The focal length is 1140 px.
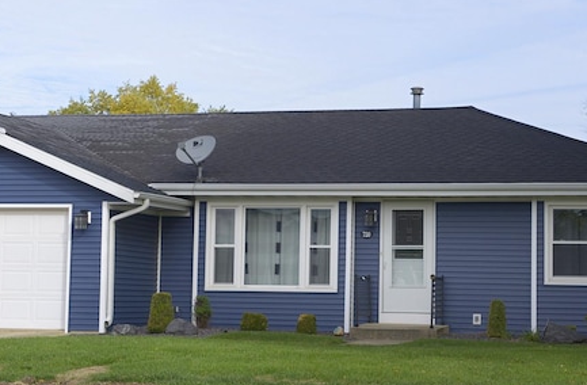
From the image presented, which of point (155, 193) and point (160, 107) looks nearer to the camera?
point (155, 193)

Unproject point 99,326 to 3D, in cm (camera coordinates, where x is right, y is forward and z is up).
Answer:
(-314, 1862, -216)

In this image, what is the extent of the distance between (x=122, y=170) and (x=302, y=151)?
3.36 m

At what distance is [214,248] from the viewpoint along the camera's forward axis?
20369 millimetres

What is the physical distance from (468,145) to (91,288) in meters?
7.24

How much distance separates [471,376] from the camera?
11957 mm

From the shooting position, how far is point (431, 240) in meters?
19.6

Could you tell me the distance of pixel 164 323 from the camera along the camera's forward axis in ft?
61.1

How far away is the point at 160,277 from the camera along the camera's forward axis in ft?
67.5

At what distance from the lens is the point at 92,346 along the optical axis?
48.3 ft

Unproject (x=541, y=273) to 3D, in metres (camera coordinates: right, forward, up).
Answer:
(4.19, 19.12, -1.36)

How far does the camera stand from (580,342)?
707 inches

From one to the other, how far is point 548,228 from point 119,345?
7880 mm

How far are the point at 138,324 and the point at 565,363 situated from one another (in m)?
8.68

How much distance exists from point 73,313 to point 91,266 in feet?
2.71

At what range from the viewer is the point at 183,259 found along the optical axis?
67.3 ft

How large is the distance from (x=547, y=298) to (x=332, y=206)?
398 centimetres

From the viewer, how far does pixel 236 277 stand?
66.4 feet

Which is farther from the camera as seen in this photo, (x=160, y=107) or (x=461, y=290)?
(x=160, y=107)

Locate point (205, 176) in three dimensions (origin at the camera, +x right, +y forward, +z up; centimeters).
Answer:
(-157, 2043, 28)

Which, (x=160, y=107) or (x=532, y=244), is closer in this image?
(x=532, y=244)
